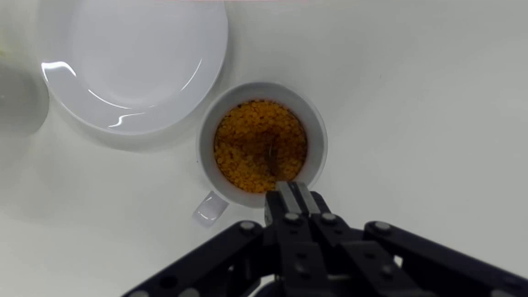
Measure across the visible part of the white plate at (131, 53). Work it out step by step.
Real size: about 18.0 cm
Edge pixels: (41, 67), (220, 67)
Apparent size = 220 - 41 = 179 px
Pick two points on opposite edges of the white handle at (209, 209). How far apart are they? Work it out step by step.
Real size: about 2.2 cm
Edge pixels: (201, 203), (219, 216)
Apparent size = sqrt((219 - 201)^2 + (216 - 203)^2) = 22 px
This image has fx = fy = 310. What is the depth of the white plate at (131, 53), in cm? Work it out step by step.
Depth = focal length * real size / apparent size = 310 * 18.0 / 179 = 31.2 cm
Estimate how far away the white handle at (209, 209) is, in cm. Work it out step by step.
Depth = focal length * real size / apparent size = 310 * 2.2 / 22 = 31.0 cm
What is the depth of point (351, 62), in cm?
29.7
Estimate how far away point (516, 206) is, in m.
0.29
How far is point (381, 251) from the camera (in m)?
0.10
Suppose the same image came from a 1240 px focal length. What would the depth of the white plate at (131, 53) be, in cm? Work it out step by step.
Depth = focal length * real size / apparent size = 1240 * 18.0 / 179 = 124.7 cm
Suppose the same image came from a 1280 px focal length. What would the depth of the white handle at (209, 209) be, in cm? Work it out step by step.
Depth = focal length * real size / apparent size = 1280 * 2.2 / 22 = 128.0 cm
